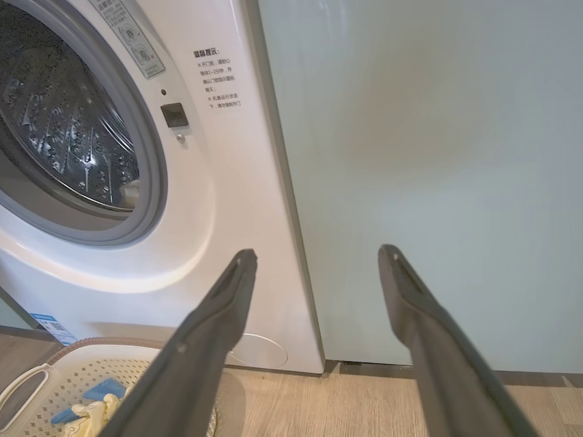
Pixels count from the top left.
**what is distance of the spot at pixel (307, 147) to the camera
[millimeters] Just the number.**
272

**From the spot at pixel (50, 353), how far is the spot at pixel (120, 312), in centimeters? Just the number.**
36.1

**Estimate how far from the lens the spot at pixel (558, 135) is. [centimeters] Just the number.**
21.8

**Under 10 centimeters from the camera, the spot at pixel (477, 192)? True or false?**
False

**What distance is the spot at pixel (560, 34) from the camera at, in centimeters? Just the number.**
18.2

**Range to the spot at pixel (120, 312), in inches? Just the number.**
20.7

